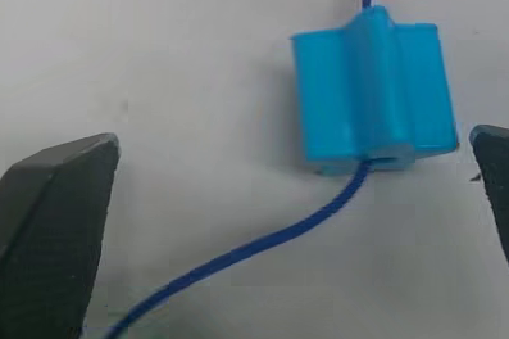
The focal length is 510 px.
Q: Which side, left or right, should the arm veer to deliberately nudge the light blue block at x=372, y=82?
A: Right
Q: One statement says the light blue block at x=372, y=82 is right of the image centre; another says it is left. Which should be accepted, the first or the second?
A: The first
